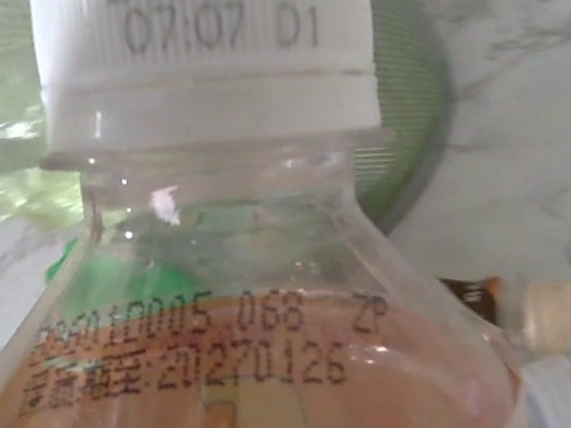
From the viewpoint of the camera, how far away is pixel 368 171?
30.7cm

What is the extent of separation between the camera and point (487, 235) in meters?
0.31

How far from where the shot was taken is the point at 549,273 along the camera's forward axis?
28.3 centimetres

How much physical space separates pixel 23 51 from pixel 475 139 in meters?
0.24

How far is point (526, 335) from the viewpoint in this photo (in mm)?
245

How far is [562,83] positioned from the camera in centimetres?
32.3

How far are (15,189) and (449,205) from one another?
0.22m

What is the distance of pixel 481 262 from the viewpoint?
30.4 centimetres

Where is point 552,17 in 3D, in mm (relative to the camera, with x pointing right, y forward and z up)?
(146, 345, 107)

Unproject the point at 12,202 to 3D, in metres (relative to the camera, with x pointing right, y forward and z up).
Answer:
(-0.105, 0.225, 0.004)

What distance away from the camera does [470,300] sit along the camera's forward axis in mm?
259

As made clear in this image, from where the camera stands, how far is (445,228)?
1.067ft

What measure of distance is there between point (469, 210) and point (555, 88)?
7.7 cm

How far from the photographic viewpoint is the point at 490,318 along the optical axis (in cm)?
25.1

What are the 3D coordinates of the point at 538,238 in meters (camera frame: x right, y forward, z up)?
(0.123, 0.293, -0.013)

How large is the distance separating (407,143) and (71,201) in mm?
174

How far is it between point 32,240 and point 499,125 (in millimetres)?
461
